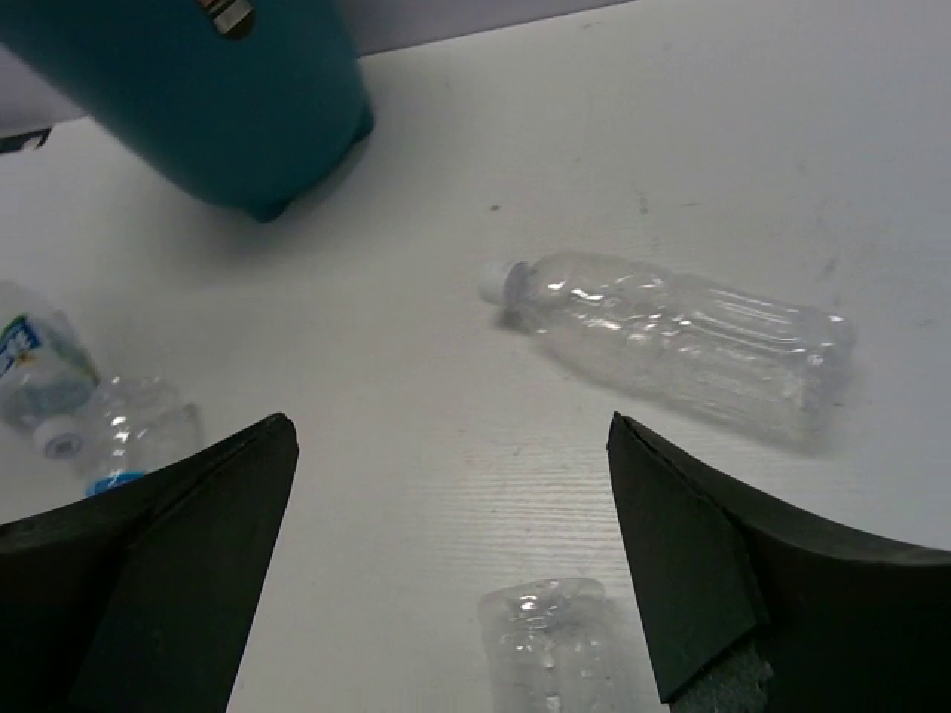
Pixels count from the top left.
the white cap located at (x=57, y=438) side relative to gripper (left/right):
left
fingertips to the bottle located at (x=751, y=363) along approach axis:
0.137 m
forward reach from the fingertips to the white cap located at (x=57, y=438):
0.143 m
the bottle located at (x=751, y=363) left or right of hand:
right
